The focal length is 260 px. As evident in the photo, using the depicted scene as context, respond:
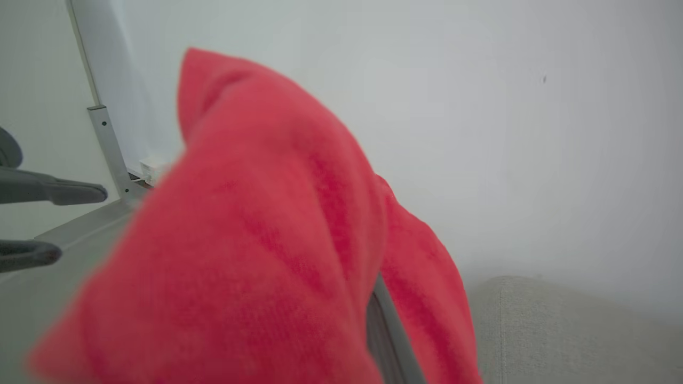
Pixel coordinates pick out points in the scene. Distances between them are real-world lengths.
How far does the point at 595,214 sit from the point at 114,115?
1.399 metres

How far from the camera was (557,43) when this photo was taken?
1.137 ft

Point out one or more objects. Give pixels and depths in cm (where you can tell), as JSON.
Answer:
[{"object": "seat", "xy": [560, 330], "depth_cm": 30.7}, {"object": "clothing", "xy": [256, 239]}]

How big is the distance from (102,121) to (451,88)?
0.901m

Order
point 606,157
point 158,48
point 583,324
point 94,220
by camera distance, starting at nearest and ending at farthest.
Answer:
point 583,324
point 606,157
point 158,48
point 94,220

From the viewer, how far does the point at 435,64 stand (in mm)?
429

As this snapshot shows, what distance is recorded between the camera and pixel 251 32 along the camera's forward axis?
0.543 metres

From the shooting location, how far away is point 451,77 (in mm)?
426

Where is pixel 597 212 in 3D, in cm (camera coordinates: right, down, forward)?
(43.6, -0.1, 41.9)

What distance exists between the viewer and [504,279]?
418 mm

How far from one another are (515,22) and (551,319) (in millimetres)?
416

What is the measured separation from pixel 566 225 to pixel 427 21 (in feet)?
1.402

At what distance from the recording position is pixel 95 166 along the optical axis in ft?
2.420

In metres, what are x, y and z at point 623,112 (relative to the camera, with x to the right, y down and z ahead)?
(0.408, -0.144, 0.347)

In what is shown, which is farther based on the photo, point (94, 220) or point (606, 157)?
point (94, 220)

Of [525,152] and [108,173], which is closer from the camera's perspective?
[525,152]

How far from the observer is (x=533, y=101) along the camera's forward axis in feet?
1.285

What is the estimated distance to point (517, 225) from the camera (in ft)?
1.612
